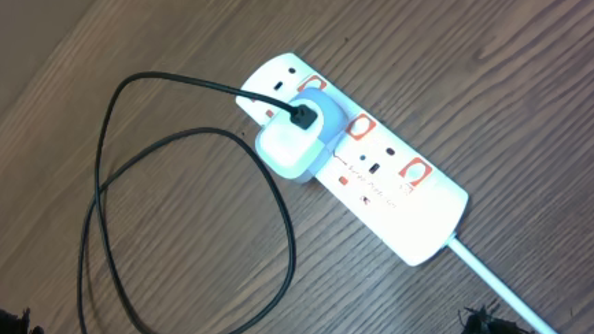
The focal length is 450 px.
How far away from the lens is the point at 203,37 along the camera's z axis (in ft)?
1.474

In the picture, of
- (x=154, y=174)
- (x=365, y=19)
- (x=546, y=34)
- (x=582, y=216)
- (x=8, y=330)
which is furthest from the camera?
(x=154, y=174)

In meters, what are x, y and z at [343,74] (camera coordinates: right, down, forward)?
(0.039, -0.080, 0.393)

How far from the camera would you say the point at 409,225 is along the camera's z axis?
1.077ft

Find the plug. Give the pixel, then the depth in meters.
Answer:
[290,145], 0.333 meters

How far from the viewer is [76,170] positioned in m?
0.470

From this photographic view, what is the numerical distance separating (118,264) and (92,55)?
0.808 feet

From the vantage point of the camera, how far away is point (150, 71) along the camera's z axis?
46.3cm

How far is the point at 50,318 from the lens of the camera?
0.443 m

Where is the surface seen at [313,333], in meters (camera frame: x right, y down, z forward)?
(0.012, 0.134, 0.359)

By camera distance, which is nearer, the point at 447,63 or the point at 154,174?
the point at 447,63

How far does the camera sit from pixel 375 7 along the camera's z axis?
1.302 ft

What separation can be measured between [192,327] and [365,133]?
0.228 m

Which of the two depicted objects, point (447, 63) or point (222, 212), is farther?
point (222, 212)

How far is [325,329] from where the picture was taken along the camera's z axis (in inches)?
14.05

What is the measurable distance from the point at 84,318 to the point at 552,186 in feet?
1.406

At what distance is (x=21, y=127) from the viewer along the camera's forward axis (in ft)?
1.677

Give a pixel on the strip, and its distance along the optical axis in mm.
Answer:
(413, 207), 330 mm

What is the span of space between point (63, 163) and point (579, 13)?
49.7cm
